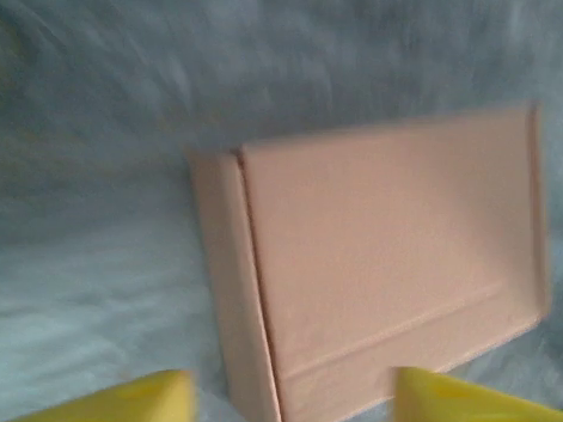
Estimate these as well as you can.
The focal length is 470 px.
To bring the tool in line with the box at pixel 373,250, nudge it right.
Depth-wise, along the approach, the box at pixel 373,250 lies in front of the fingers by 8.0 cm.
